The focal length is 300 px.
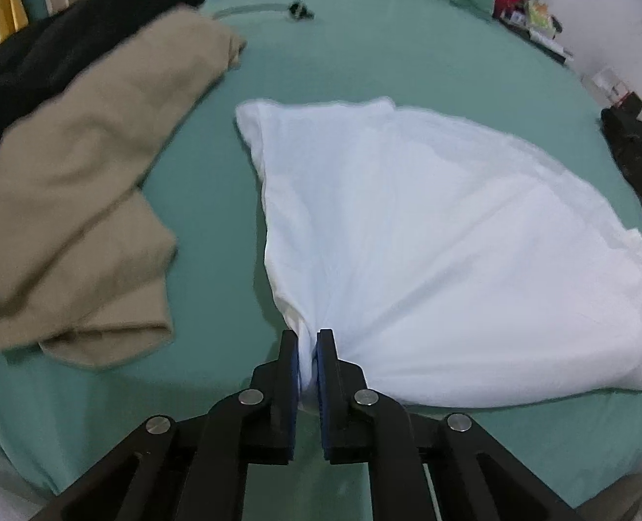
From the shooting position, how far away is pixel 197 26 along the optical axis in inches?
6.65

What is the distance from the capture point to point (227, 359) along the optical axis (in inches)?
4.68

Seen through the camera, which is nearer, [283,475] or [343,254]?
[283,475]

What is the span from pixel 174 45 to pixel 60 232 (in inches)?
6.05

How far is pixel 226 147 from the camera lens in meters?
0.173

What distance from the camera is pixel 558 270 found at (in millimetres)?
154

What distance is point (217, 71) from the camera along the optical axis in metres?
0.197

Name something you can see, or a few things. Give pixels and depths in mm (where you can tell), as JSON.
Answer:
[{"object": "large white garment", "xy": [431, 233], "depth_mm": 155}, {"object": "black garment", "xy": [15, 86]}, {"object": "cable", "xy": [295, 11]}, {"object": "tan garment", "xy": [79, 194], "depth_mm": 99}, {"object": "green bed sheet", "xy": [357, 47], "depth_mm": 282}]

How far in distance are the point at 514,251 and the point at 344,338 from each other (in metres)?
0.118

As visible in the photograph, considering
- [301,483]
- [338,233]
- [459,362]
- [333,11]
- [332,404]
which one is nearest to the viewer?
[332,404]

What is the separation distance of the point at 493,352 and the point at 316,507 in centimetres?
10.8

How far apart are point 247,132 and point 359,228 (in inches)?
3.87

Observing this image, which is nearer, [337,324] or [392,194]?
[337,324]

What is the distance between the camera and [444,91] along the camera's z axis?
26.8 cm

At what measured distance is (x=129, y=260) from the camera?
0.107 metres

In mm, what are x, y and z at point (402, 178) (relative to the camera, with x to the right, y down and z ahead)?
(49, -49, 171)

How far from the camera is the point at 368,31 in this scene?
0.320m

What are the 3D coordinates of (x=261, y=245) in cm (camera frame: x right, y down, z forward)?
(-2.9, -0.7, 14.6)
